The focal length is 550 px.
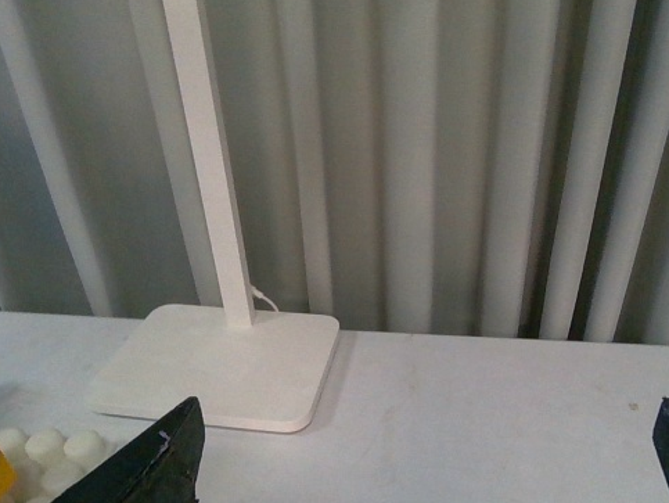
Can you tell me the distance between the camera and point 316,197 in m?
0.55

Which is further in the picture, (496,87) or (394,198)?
(394,198)

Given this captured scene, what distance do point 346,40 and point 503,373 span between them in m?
0.33

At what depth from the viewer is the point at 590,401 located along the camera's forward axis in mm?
451

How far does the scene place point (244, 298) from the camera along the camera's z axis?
20.86 inches

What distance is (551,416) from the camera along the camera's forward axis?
17.24 inches

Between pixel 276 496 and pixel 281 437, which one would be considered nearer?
pixel 276 496

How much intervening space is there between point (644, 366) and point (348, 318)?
0.31 metres

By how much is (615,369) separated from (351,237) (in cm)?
28.9

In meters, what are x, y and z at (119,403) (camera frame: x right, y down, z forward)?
(-0.177, 0.127, 0.461)

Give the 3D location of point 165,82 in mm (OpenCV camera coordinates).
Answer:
(-154, -154, 526)

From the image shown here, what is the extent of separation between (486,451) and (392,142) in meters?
0.29

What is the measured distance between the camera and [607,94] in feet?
1.45

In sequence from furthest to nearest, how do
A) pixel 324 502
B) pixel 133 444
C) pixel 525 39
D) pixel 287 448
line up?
pixel 525 39
pixel 287 448
pixel 324 502
pixel 133 444

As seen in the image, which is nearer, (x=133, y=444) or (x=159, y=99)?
(x=133, y=444)

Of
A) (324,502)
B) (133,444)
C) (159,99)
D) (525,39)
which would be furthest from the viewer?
(159,99)

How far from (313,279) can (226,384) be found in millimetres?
164

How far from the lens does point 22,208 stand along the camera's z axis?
2.070 ft

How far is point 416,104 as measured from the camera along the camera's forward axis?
0.50 m

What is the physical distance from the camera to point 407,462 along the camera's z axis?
404 millimetres

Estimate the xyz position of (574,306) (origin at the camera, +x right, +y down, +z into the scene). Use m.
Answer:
(0.240, 0.055, 0.534)

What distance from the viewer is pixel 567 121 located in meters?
0.49

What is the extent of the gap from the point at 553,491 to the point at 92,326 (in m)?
0.47
